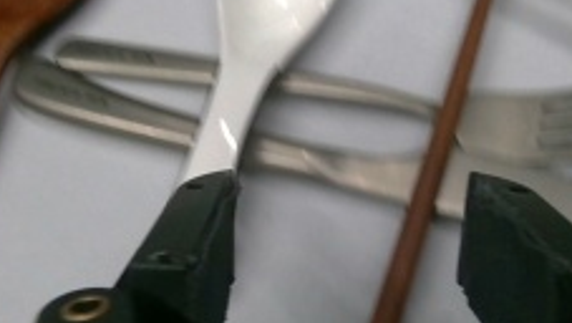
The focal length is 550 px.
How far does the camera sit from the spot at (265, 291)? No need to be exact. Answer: 14 cm.
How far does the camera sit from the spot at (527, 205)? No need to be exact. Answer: 8 cm.
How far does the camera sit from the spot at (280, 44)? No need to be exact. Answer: 16 cm.
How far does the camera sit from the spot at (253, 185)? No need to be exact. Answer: 16 cm.
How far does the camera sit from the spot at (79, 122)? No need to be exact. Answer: 17 cm.
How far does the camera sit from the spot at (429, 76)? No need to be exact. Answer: 17 cm.
